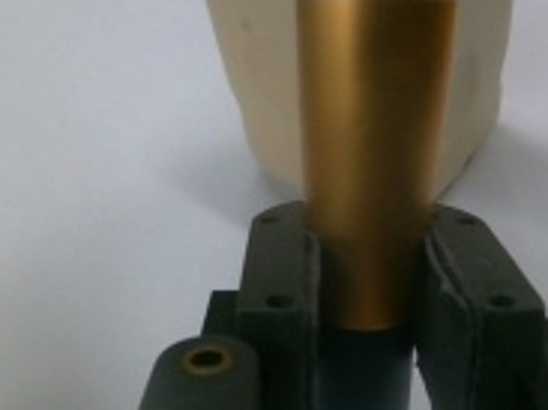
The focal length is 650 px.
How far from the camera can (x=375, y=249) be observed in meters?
0.079

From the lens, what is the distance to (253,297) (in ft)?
0.238

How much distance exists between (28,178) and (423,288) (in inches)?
9.77

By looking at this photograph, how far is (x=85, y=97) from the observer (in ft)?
1.070

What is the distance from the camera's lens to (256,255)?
0.270ft

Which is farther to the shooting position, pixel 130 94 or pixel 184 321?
pixel 130 94

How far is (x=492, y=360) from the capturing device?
7.0 centimetres

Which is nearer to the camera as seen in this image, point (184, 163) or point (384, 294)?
point (384, 294)

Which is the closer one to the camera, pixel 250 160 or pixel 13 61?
pixel 250 160

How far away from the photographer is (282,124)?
225 mm

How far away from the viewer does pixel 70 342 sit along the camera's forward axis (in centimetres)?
23.1

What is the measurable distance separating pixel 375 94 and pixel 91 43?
0.315 meters

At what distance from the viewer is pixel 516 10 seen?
312 millimetres

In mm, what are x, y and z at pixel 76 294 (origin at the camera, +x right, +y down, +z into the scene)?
(-73, 33, 245)

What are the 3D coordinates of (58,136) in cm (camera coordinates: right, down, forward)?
(-10.0, -3.2, 31.0)

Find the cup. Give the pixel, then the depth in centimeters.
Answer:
(262, 25), 19.4 centimeters

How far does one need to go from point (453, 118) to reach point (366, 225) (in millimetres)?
147

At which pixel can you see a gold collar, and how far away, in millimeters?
[375, 142], 74 millimeters

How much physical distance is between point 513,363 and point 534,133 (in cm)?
20.7
